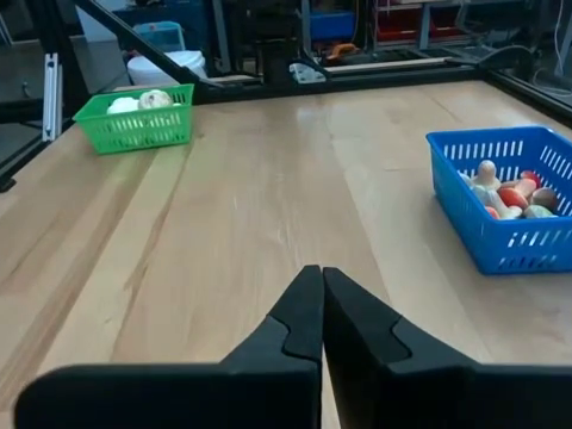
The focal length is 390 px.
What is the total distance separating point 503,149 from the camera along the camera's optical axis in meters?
0.36

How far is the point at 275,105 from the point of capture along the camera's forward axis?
0.66 m

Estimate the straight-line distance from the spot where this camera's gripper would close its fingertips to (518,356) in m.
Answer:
0.18

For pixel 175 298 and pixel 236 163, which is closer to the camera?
pixel 175 298

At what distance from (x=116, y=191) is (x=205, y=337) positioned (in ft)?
0.84

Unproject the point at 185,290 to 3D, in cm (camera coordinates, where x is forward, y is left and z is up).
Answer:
(29.5, 7.7, -5.8)

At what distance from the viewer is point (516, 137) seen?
360 millimetres

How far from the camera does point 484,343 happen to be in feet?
0.77

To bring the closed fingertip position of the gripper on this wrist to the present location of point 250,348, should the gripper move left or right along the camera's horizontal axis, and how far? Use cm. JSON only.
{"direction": "left", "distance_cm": 1.7}

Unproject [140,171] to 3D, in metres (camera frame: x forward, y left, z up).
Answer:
(0.480, 0.182, 0.054)

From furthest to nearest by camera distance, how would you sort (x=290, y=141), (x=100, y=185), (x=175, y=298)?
(x=290, y=141), (x=100, y=185), (x=175, y=298)

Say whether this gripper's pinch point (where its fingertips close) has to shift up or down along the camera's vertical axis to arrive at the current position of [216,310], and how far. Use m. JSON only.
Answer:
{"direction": "down", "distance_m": 0.050}

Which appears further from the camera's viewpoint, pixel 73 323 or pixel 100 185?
pixel 100 185

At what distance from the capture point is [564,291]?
0.864ft

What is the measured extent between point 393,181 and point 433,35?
11.258 ft

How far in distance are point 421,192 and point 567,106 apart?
0.29m

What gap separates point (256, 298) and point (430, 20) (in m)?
3.62

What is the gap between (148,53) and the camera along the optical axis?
64.7 centimetres

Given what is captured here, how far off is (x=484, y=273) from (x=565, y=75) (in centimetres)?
396.9

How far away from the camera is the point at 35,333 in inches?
10.61

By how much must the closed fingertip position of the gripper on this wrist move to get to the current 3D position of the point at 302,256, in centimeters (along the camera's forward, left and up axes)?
(20.9, -0.2, -1.6)

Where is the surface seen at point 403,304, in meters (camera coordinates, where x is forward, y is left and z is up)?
(0.266, -0.081, -0.062)

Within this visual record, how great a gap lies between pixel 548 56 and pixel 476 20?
0.78 m

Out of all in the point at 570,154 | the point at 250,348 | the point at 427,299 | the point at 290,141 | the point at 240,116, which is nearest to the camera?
the point at 250,348

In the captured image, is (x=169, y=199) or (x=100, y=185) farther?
(x=100, y=185)

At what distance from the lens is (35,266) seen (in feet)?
1.10

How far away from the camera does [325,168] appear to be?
447 mm
